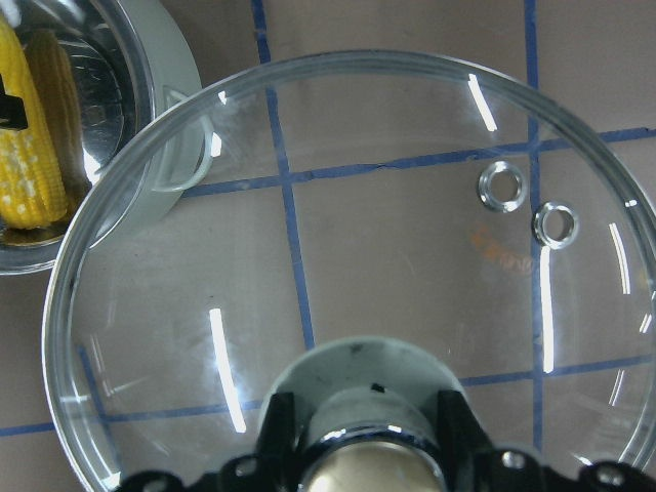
the point at (x=421, y=80) camera depth (cm): 18.1
the point at (x=202, y=234) camera depth (cm): 47.1
the point at (x=177, y=354) camera depth (cm): 49.5
the point at (x=531, y=320) camera depth (cm): 48.7
the point at (x=277, y=164) camera depth (cm): 45.3
the point at (x=73, y=21) camera depth (cm): 38.6
depth to the point at (x=318, y=276) (cm): 48.0
spatial distance the point at (x=531, y=320) to the point at (x=202, y=234) (cm): 34.3
